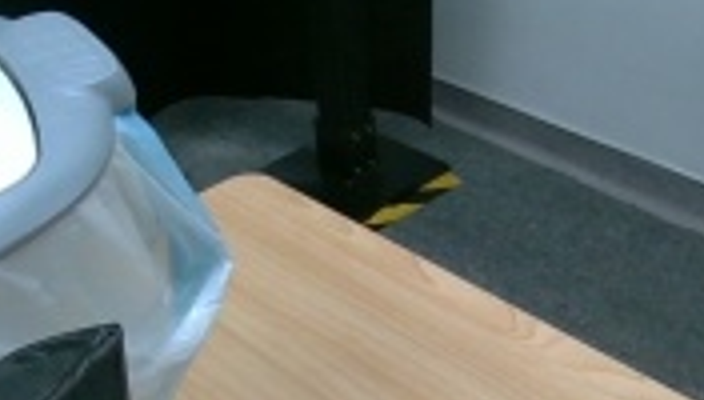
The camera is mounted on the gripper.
1. Tell me how far into the scene the surface at (526, 342) sits, measured from the camera. Answer in m. Leave out the unit.
0.52
2. Quick one: depth of the surface at (678, 222) (m)? Leave out the unit.
1.66
3. Camera-to-surface at (58, 42) range (m)? Leave out the unit.
0.29
4. The surface at (150, 6) is how far from the camera (m)? Leave out the unit.
1.84
5. Quick check: how far is the surface at (134, 342) from the surface at (58, 42) (m)? Leave out the unit.
0.10
6. Quick one: the surface at (702, 362) or the surface at (134, 342), which is farther out from the camera?
surface at (702, 362)
